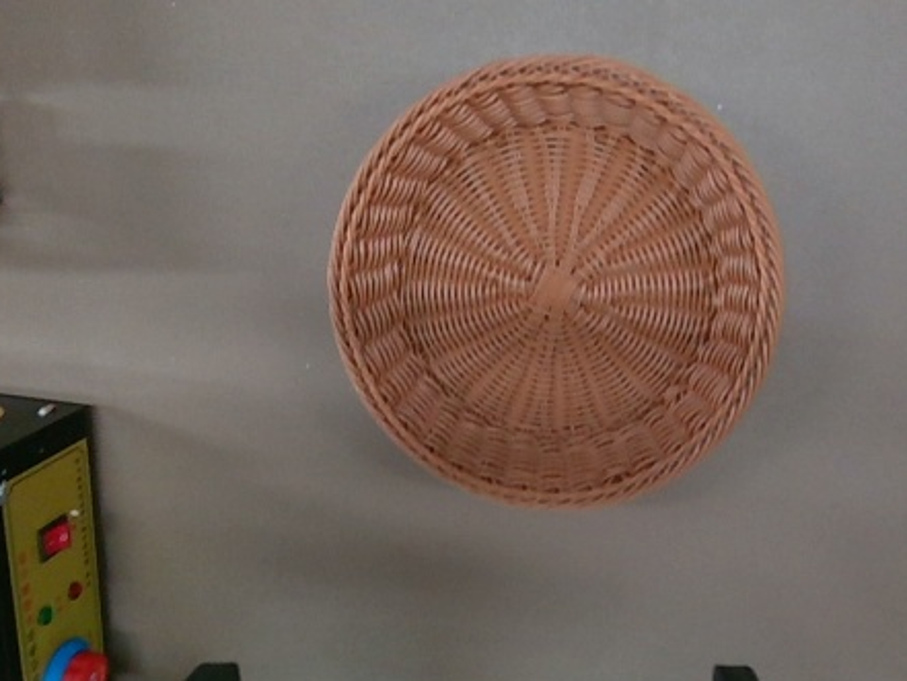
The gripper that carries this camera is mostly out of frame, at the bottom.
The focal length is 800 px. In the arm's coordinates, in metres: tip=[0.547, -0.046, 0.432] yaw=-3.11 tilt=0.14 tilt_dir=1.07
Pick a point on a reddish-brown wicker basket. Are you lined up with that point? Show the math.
Reddish-brown wicker basket: pixel (560, 278)
Spot straight below the gripper: (563, 327)
Gap right in the image ≈ -0.003 m
Gap up in the image ≈ 0.034 m
Image right, in the arm's axes = (cos(yaw), sin(yaw)) = (cos(-3.11), sin(-3.11)) = (-1.000, -0.032)
Image up, in the arm's axes = (-sin(yaw), cos(yaw)) = (0.032, -1.000)
Move = gap right × image right + gap up × image up = -0.003 × (-1.000, -0.032) + 0.034 × (0.032, -1.000) = (0.004, -0.034) m
Target = tip + move = (0.547, -0.046) + (0.004, -0.034) = (0.551, -0.080) m
Distance to move = √(0.004² + (-0.034)²) = 0.034 m
Lined up (within 0.02 m)? 0.034 ≥ 0.02, so no
